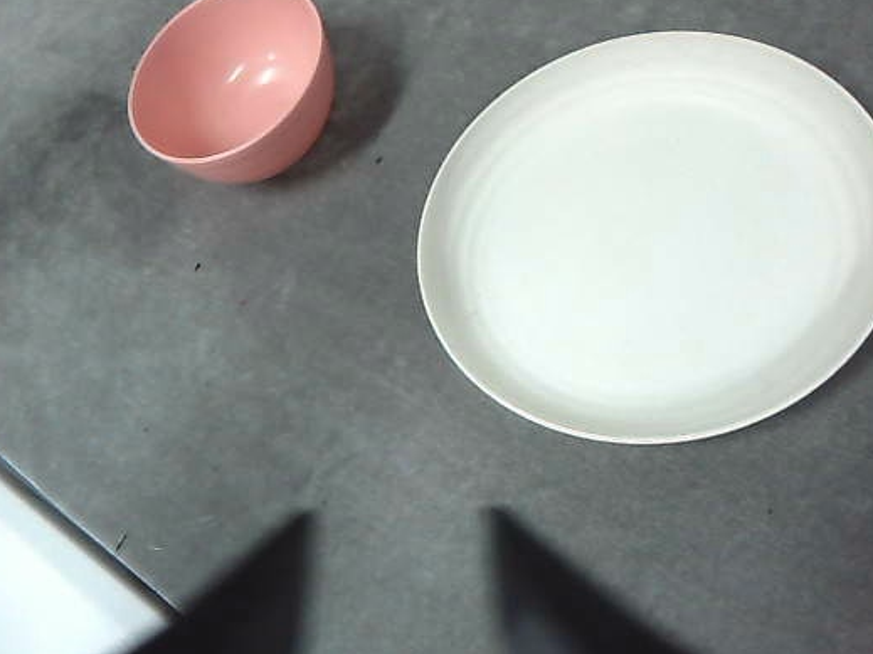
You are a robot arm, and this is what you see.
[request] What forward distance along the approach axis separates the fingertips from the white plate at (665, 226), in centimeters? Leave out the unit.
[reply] 24.3
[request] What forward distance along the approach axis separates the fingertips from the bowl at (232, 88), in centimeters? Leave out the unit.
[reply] 39.1
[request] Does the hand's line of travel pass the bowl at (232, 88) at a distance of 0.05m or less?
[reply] No.
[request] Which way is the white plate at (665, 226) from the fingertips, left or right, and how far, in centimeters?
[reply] 12.3 right
